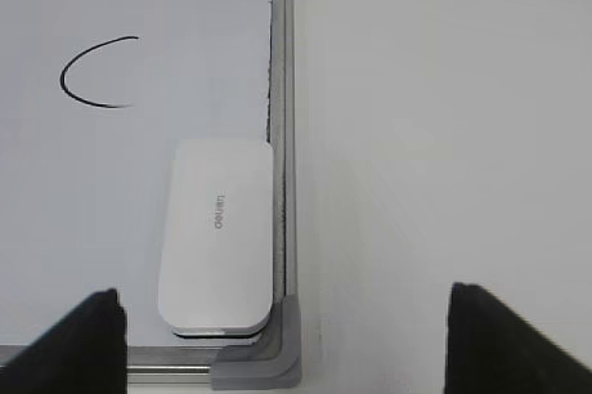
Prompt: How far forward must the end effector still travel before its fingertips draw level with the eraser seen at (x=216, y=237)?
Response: 8.5 in from the fingertips.

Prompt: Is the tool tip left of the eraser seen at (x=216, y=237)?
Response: No.

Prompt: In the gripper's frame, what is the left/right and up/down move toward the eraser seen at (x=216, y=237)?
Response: Move the gripper 1.4 in to the left and 3.7 in down.

